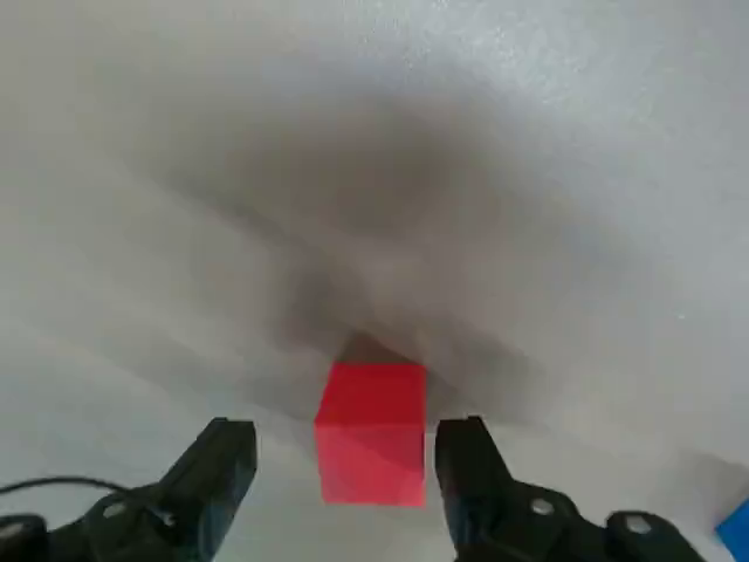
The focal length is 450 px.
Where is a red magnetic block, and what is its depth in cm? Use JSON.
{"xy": [370, 422], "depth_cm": 14.1}
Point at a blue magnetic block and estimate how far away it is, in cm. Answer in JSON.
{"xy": [729, 533], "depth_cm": 18.6}
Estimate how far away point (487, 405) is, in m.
0.172
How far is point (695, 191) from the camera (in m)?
0.134
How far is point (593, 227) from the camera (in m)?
0.141
